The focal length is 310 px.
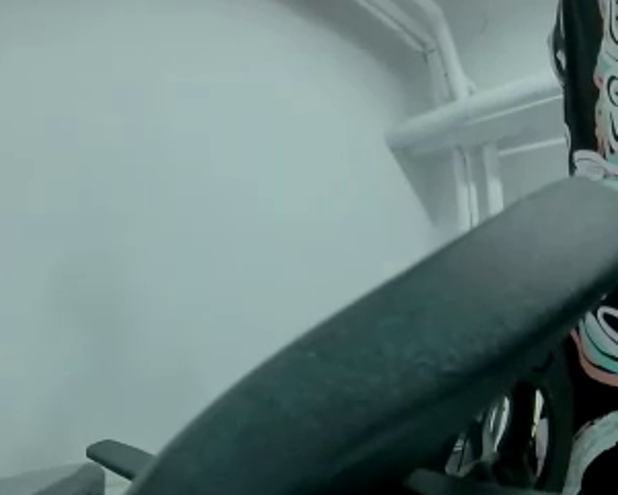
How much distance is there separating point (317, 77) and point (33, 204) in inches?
60.43

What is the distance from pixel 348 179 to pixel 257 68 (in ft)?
2.348

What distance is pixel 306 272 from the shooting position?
1458mm

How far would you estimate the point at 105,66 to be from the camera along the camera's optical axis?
3.143ft

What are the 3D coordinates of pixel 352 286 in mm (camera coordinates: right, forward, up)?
(227, 1658, -198)

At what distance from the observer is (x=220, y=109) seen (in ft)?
4.147

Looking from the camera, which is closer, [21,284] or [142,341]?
[21,284]

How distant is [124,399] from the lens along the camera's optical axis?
32.93 inches

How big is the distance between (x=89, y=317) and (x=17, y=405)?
1.271 feet

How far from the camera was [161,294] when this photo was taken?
0.988m

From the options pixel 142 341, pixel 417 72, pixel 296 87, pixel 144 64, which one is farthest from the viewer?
pixel 417 72

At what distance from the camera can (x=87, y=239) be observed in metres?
0.842

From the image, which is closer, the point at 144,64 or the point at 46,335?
the point at 46,335

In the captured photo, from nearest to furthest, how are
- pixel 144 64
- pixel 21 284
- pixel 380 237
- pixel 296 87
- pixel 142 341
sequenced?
1. pixel 21 284
2. pixel 142 341
3. pixel 144 64
4. pixel 296 87
5. pixel 380 237

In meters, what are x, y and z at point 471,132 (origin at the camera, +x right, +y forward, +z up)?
(0.948, 1.823, 0.670)

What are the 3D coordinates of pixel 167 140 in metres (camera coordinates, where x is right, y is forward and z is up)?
(-0.506, 1.086, 0.424)

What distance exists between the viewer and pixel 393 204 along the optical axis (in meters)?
1.996

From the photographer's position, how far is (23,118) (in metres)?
0.742

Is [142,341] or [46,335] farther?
[142,341]

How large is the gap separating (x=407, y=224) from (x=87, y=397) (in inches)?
78.27

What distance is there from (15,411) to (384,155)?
2246 millimetres

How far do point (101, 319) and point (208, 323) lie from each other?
1.313ft

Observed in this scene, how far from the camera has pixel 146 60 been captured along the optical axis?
107.3 cm
